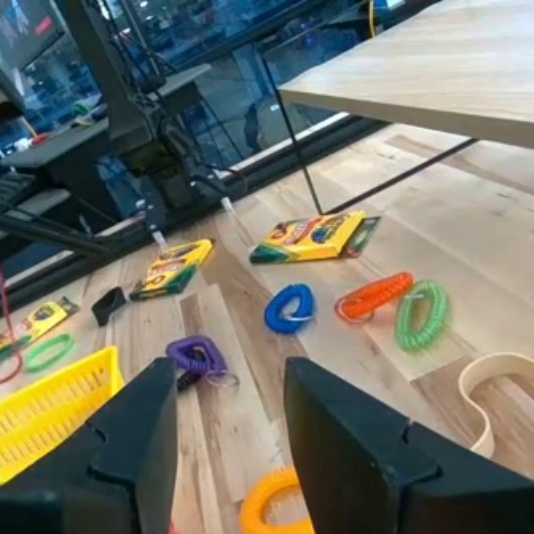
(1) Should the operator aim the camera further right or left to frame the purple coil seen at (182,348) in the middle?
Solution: left
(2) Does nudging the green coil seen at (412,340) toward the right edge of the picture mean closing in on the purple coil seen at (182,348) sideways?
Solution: no
